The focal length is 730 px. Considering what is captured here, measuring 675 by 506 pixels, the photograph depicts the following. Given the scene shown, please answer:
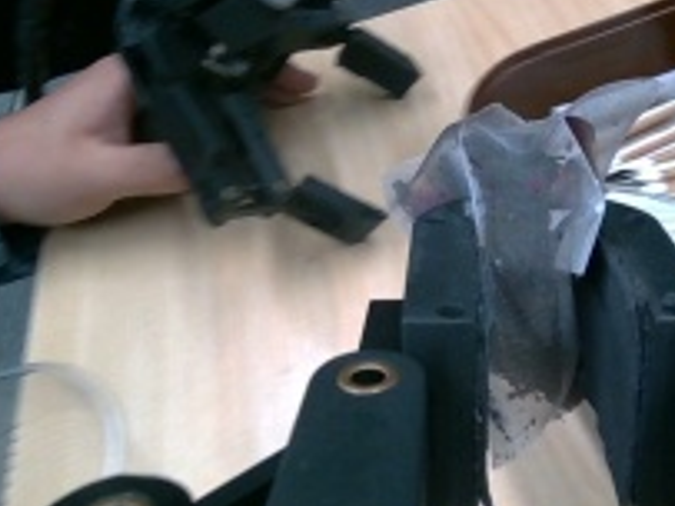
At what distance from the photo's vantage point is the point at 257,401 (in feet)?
0.955

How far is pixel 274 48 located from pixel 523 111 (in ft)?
0.385

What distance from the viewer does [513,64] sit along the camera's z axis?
276 millimetres

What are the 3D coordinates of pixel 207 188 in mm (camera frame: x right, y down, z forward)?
(-48, -25, 289)

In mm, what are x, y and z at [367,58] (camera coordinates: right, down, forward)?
(15, -97, 358)

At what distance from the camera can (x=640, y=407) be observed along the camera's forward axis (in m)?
0.074

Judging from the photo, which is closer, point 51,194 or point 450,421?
point 450,421

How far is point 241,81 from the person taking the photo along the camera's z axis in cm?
30.2

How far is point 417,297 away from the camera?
0.079m

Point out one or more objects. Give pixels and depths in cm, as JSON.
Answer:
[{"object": "tray", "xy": [596, 34], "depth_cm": 27.5}]

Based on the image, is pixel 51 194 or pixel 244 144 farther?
pixel 51 194

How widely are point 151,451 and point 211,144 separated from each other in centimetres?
11.7

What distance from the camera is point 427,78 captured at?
38.0cm

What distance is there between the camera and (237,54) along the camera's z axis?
29.7cm

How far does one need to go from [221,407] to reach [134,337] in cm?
5.9

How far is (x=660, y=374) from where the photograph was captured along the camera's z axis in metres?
0.072

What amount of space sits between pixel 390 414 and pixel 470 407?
0.014 metres

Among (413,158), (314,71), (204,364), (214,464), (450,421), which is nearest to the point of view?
(450,421)
